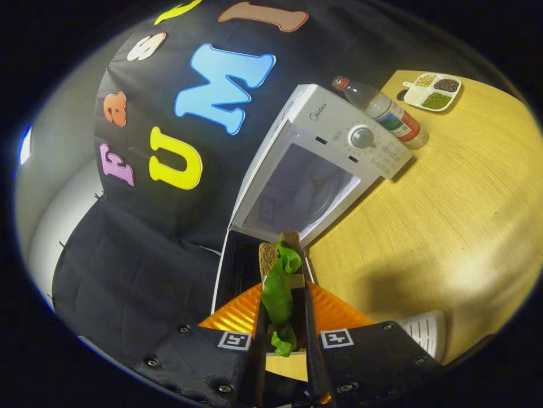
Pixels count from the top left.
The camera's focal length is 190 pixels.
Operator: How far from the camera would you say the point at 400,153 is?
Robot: about 0.256 m
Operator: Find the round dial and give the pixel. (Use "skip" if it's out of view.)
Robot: 362,137
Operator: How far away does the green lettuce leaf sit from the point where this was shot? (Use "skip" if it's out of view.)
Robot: about 0.098 m
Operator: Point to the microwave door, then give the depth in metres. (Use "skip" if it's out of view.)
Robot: 238,266, 0.343 m
